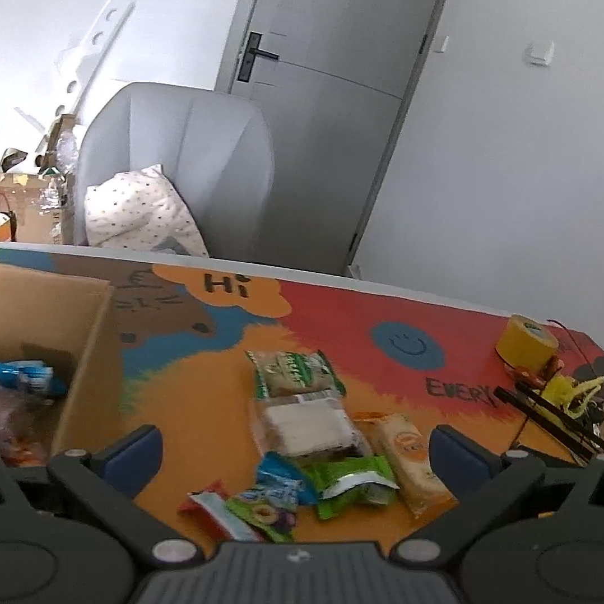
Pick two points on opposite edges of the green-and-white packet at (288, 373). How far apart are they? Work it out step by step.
True size ≈ 6.8 cm
Edges: (256, 375), (334, 371)
Size in the image = √((334 − 256)² + (375 − 371)²) = 78 px
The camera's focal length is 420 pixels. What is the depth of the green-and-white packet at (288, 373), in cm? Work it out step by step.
Distance from the camera = focal length × true size / size in the image = 420 × 6.8 / 78 = 36.6 cm
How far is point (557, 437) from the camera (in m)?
0.400
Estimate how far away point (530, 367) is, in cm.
49.4
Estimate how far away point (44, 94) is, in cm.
137.4
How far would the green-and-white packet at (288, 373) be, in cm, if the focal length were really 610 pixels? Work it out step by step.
Distance from the camera = focal length × true size / size in the image = 610 × 6.8 / 78 = 53.2 cm
